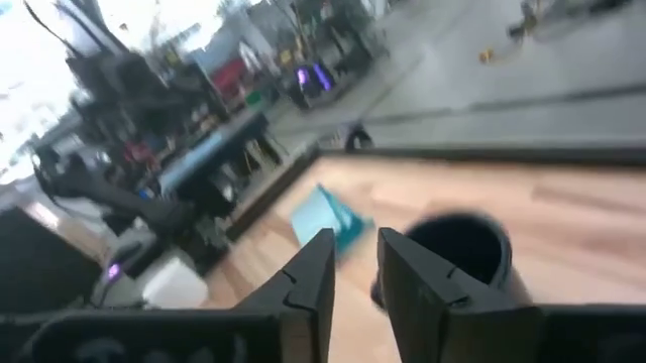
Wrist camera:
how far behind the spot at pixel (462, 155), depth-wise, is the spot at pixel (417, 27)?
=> approximately 440.3 centimetres
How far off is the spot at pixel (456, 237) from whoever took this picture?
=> approximately 26.9 centimetres
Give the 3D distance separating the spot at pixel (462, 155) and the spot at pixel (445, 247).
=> approximately 23.3 centimetres
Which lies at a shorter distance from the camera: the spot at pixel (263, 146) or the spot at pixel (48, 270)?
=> the spot at pixel (263, 146)
